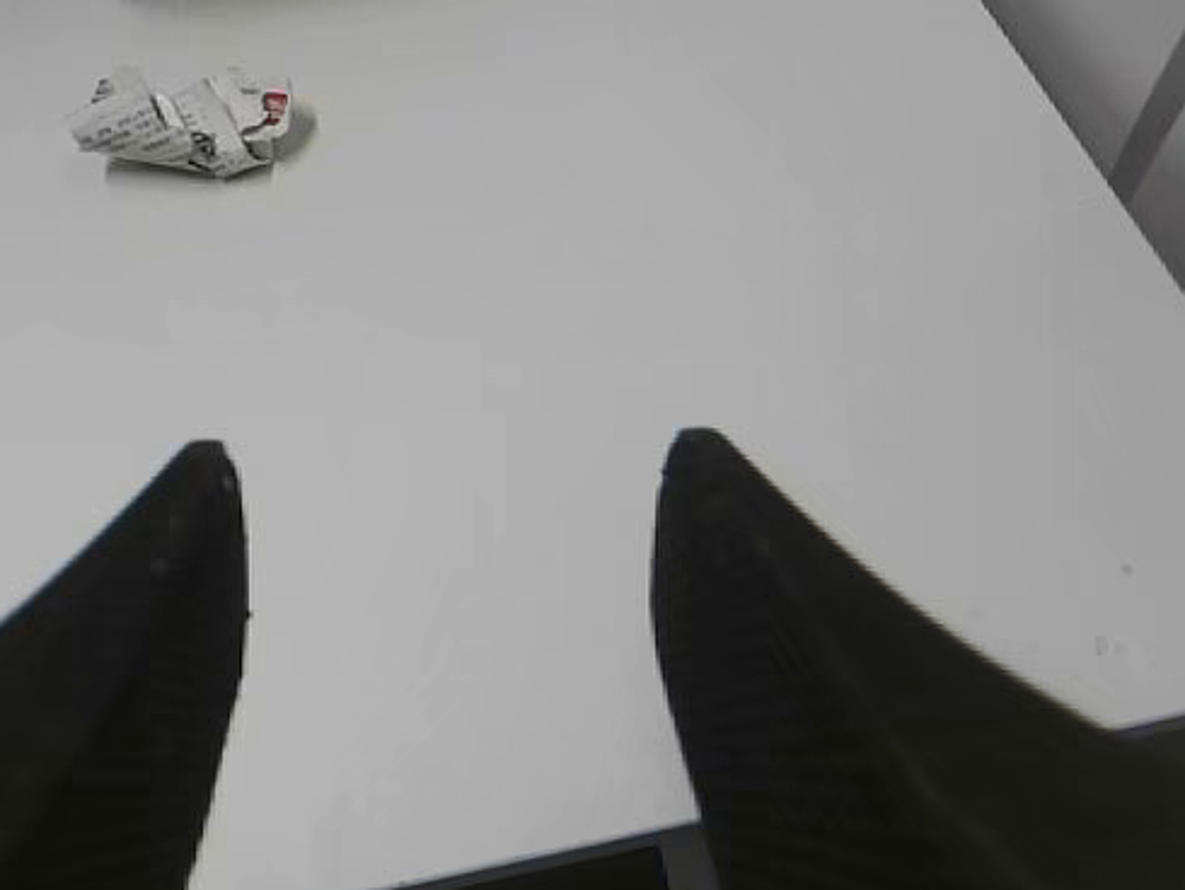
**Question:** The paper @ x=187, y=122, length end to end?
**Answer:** About 3.0 inches.

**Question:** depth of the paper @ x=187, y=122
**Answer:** About 17.0 inches.

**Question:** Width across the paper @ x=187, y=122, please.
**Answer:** About 1.3 inches.

